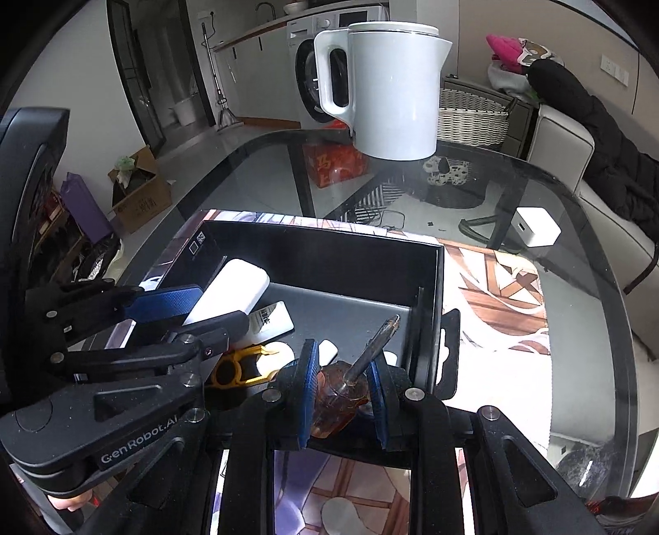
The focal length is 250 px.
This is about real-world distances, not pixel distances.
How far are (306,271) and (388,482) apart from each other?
0.540ft

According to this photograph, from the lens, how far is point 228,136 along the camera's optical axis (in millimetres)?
1711

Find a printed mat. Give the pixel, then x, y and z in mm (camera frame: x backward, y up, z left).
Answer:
[498,296], at (-196, -10, -142)

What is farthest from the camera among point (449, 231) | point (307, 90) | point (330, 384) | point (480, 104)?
point (307, 90)

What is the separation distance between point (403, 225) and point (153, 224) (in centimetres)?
140.8

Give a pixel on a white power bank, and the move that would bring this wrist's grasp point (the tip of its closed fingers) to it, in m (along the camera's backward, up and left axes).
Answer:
(231, 294), offset (-0.017, 0.031, 0.069)

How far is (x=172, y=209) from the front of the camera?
338 mm

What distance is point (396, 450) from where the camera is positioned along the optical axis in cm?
6.6

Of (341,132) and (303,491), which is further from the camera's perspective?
(341,132)

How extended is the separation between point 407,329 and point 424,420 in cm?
12.3

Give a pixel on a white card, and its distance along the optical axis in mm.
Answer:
(272, 319), 180 mm

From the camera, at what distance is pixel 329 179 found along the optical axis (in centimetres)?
33.1

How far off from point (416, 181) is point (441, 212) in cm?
7.1

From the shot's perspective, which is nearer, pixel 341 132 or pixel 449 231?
pixel 449 231

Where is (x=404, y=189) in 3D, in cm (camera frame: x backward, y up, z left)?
(-30.2, 12.3, -8.1)

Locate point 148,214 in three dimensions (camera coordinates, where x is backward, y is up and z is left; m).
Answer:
(-1.082, 0.402, 1.097)

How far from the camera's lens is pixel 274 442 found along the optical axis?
6.5 cm

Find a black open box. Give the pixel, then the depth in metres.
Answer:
[313,255], 0.176 metres

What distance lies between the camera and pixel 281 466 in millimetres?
135

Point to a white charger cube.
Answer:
[538, 226]

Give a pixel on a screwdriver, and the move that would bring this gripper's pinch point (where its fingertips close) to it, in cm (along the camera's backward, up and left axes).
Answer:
(342, 395), offset (2.6, -1.2, 0.1)

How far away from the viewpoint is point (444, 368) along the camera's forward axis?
11.4cm

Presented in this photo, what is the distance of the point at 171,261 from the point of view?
0.842 ft
